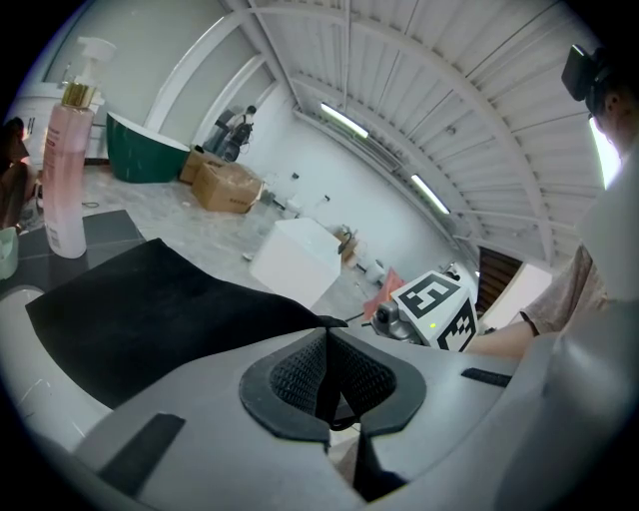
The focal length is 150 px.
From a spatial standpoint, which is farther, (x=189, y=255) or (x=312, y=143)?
(x=312, y=143)

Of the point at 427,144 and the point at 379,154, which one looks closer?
the point at 427,144

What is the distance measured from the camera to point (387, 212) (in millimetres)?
4177

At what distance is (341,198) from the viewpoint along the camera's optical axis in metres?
4.222

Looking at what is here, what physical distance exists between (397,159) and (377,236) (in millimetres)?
2176

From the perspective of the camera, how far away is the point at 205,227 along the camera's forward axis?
143.0 centimetres

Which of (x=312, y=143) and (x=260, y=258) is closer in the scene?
(x=260, y=258)

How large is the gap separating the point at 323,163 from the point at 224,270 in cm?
402.5

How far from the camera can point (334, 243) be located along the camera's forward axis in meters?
2.312

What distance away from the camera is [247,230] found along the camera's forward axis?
204.2 cm

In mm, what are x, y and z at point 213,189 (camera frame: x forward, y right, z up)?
(1591, -1449, 835)

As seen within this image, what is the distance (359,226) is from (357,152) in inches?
80.72

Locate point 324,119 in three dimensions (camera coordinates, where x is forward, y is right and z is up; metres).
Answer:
(3.480, -0.040, 3.856)

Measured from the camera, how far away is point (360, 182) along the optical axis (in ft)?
13.261

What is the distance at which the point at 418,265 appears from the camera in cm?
444.8

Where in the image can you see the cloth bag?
(169, 298)

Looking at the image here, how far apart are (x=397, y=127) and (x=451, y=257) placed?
4299mm

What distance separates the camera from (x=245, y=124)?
2150 mm
